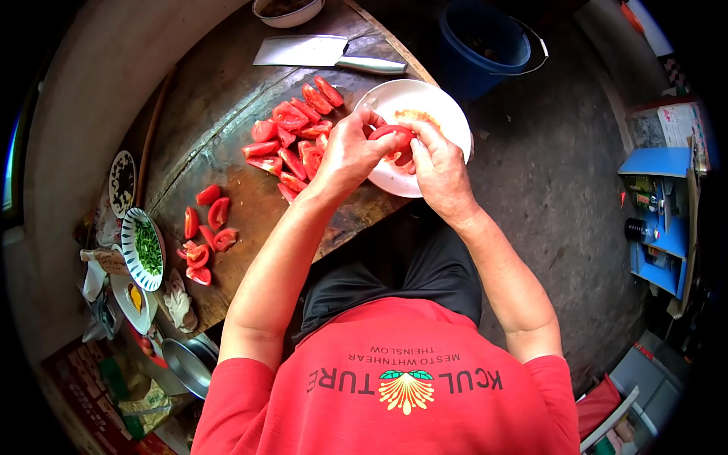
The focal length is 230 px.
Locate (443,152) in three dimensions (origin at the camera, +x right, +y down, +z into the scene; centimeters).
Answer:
(8.3, -7.9, 21.9)

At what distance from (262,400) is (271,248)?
162mm

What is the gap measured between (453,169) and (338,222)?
0.205m

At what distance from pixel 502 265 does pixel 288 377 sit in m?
0.264

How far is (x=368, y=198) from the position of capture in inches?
14.27

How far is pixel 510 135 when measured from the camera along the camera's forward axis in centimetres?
84.3

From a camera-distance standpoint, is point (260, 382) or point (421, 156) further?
point (421, 156)

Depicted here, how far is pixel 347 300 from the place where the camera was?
1.382 ft

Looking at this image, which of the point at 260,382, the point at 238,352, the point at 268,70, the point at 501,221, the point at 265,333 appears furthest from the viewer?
the point at 501,221

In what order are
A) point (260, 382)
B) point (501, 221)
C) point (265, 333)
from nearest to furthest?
point (260, 382) → point (265, 333) → point (501, 221)

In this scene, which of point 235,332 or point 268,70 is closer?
point 235,332

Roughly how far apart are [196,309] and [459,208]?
0.567 metres

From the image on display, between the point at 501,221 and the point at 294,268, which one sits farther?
the point at 501,221

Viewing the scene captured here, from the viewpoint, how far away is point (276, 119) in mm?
324

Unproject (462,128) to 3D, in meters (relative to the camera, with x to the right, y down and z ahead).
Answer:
(0.152, -0.153, 0.304)

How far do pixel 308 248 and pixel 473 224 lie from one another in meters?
0.181

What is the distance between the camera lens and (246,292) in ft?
0.768

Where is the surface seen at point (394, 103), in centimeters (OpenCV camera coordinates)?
(5.2, -19.9, 32.6)

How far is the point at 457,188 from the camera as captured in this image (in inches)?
8.72

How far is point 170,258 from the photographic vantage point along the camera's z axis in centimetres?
40.4

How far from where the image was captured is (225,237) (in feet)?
1.240

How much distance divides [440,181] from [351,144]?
0.099 metres

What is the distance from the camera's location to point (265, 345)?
23.7cm
